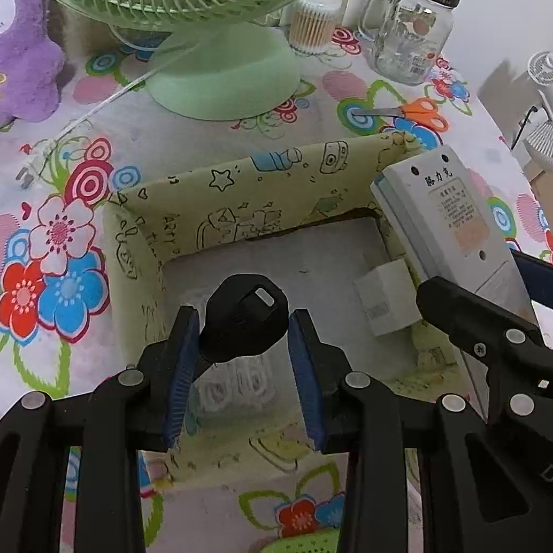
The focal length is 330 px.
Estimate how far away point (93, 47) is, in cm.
35.4
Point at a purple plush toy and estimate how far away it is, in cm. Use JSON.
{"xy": [2, 35], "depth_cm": 21.5}
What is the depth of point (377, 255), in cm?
24.8
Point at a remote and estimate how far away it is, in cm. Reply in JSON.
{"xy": [451, 222], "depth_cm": 10.9}
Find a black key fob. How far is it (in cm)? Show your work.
Location: (245, 321)
Endpoints: (220, 284), (247, 356)
Apparent span = √((247 - 220)² + (356 - 284)²) = 77 px
Real span ≈ 3.0 cm
Depth = focal length × real span / apparent span = 330 × 3.0 / 77 = 12.9 cm
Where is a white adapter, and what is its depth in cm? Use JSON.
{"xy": [384, 297], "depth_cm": 19.9}
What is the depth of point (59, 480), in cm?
5.4
